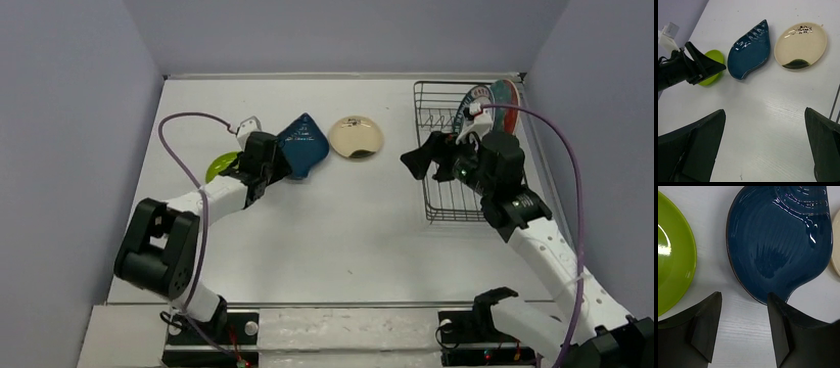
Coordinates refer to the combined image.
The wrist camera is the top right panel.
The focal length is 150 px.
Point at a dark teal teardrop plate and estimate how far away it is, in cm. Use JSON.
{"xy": [750, 51], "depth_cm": 49.6}
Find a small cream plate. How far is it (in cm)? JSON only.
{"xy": [801, 45], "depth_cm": 43.1}
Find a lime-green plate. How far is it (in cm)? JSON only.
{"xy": [715, 55], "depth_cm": 58.7}
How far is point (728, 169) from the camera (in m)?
0.415
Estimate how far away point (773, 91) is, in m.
0.428
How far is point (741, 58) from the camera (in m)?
0.503
